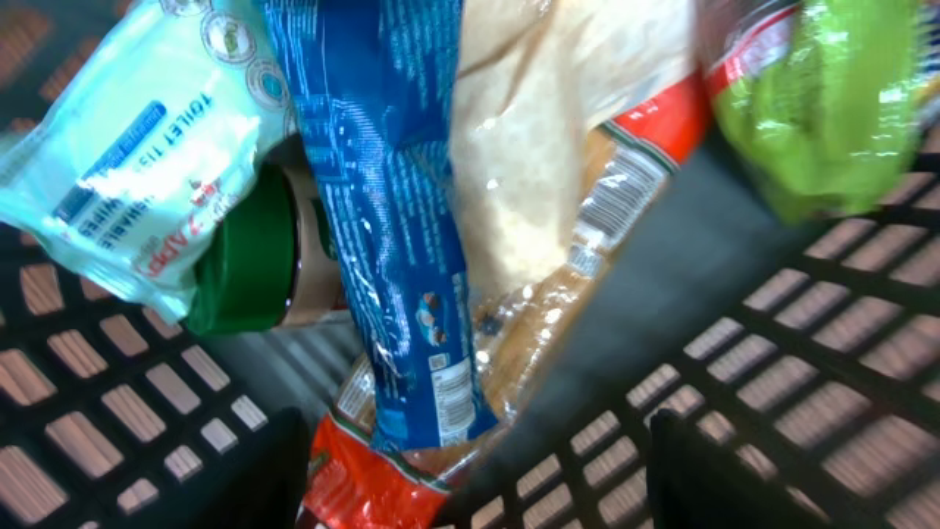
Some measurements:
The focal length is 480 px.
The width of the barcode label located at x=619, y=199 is 25 millimeters.
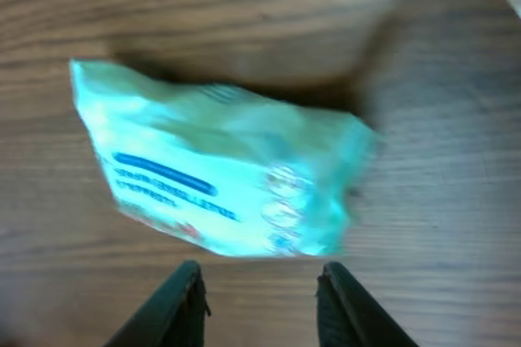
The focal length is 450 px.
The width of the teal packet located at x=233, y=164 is 64 millimeters.
